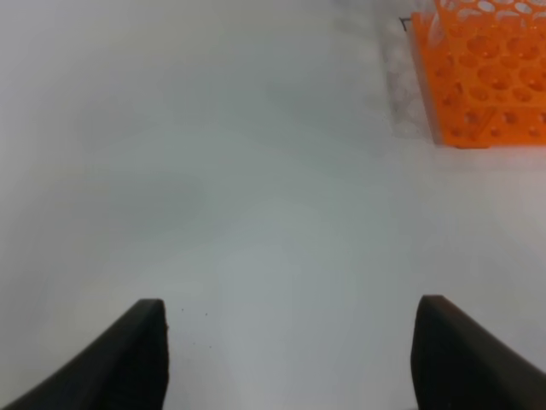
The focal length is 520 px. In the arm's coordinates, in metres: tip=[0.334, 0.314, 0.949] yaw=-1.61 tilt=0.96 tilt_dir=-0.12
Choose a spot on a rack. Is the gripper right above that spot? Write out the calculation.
Rack: pixel (486, 77)
Spot straight below the gripper: below the image
Gap right in the image ~ 0.188 m
Gap up in the image ~ 0.270 m
Image right, in the arm's axes = (cos(yaw), sin(yaw)) = (cos(-1.61), sin(-1.61)) = (-0.039, -0.999)
Image up, in the arm's axes = (-sin(yaw), cos(yaw)) = (0.999, -0.039)
Move = gap right * image right + gap up * image up = 0.188 * (-0.039, -0.999) + 0.270 * (0.999, -0.039) = (0.262, -0.198) m
New position = tip + move = (0.334, 0.314) + (0.262, -0.198) = (0.596, 0.116) m
Length of the move = sqrt(0.262**2 + (-0.198)**2) = 0.328 m
Lined up (within 0.02 m)? 0.328 >= 0.02, so no
